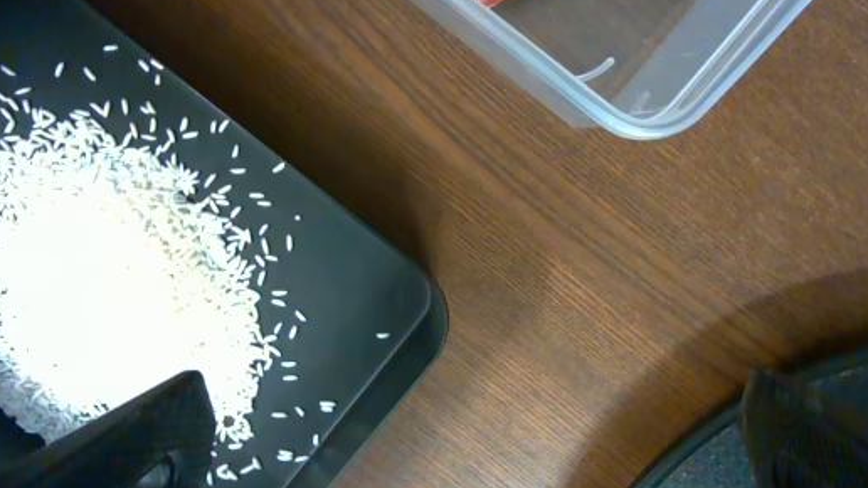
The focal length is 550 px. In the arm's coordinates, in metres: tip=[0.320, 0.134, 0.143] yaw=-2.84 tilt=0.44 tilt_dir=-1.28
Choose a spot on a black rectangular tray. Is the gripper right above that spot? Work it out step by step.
Black rectangular tray: at (17, 24)
Spot straight below the gripper: (478, 273)
Offset right in the picture ≈ -0.202 m
Offset up in the picture ≈ 0.109 m
Picture right, in the arm's axes = (cos(yaw), sin(yaw)) = (cos(-2.84), sin(-2.84)) = (-0.955, -0.297)
Picture up, in the arm's axes = (-sin(yaw), cos(yaw)) = (0.297, -0.955)
Move = offset right × picture right + offset up × picture up = -0.202 × (-0.955, -0.297) + 0.109 × (0.297, -0.955) = (0.225, -0.044) m
Target = tip + move = (0.320, 0.134) + (0.225, -0.044) = (0.545, 0.090) m
Distance to move = √(0.225² + (-0.044)²) = 0.229 m
Lined up (within 0.02 m)? 0.229 ≥ 0.02, so no
